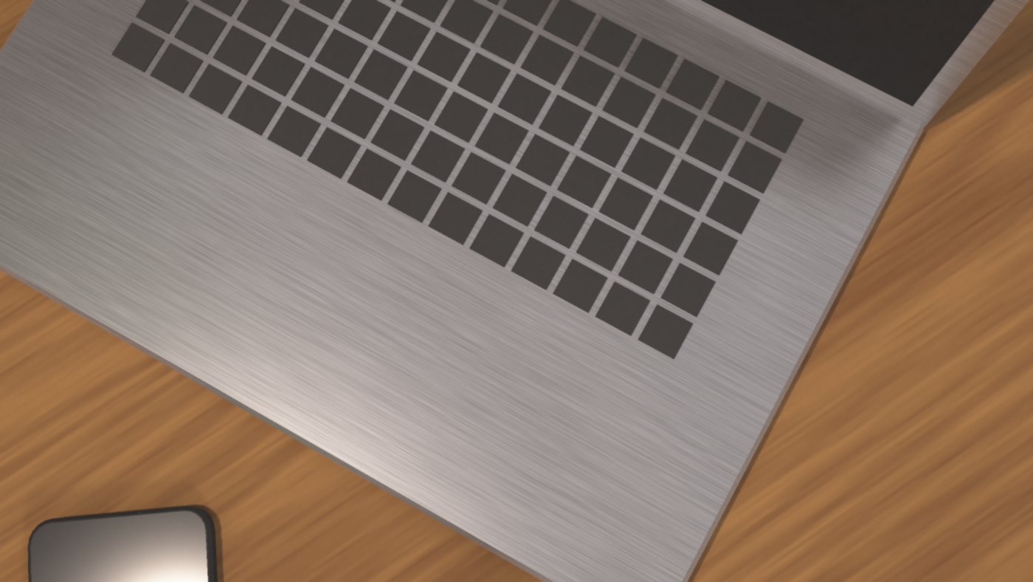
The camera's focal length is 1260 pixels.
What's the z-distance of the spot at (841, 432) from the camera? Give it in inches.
19.6 inches
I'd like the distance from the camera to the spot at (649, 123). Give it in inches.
20.1 inches
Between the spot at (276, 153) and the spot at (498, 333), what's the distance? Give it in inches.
4.6 inches
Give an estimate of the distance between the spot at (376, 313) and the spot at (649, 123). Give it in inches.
5.3 inches
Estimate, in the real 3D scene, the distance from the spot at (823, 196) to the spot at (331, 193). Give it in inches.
7.8 inches
